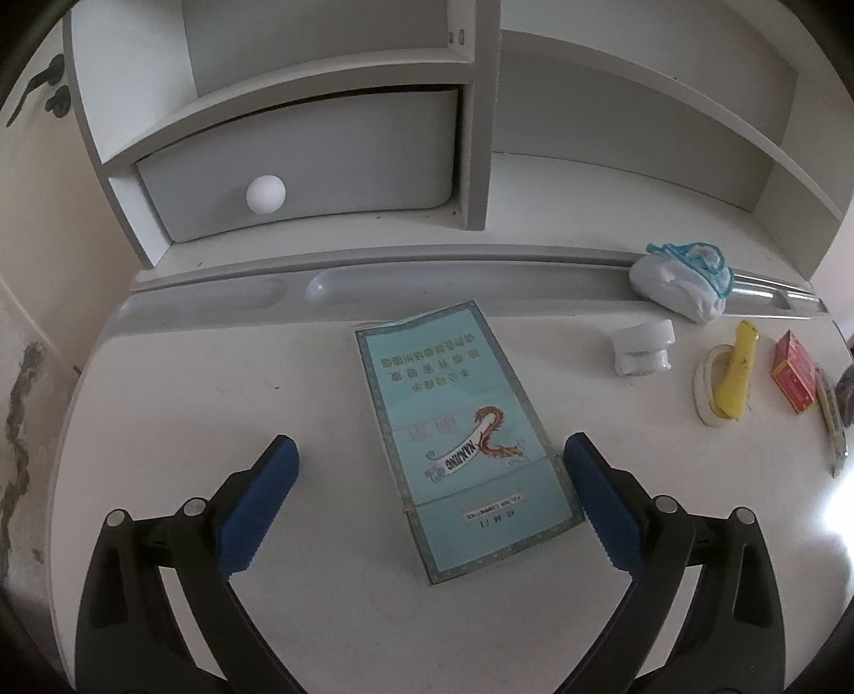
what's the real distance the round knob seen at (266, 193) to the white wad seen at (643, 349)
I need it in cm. 24 cm.
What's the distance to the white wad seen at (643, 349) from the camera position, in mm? 122 mm.
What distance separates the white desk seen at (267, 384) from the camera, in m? 0.14 m.
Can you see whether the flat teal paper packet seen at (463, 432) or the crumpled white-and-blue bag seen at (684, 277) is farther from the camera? The crumpled white-and-blue bag.
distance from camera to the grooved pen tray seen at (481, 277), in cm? 17 cm.
